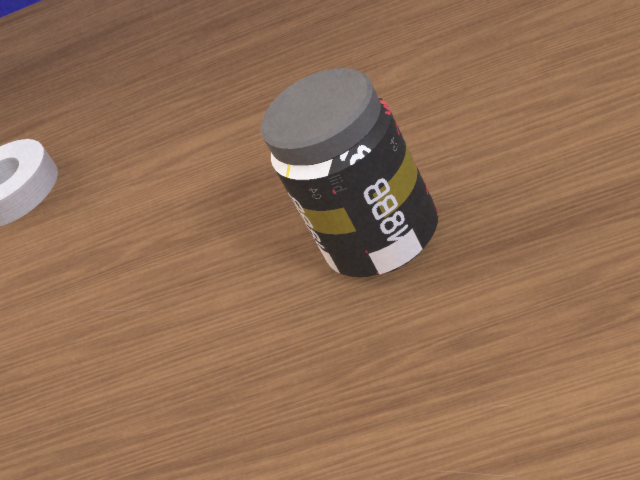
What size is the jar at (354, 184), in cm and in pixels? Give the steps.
True span ≈ 10.9 cm
Endpoints: (302, 79), (397, 268)
Span in the image = √((397 − 302)² + (268 − 79)²) = 212 px
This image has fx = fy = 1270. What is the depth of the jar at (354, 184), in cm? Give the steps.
Distance = focal length × true span / span in the image = 1270 × 10.9 / 212 = 65.3 cm
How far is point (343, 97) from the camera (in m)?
0.622
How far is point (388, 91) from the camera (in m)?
0.788
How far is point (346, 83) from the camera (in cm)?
63.0
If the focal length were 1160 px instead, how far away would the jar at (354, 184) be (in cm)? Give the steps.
Distance = focal length × true span / span in the image = 1160 × 10.9 / 212 = 59.6 cm
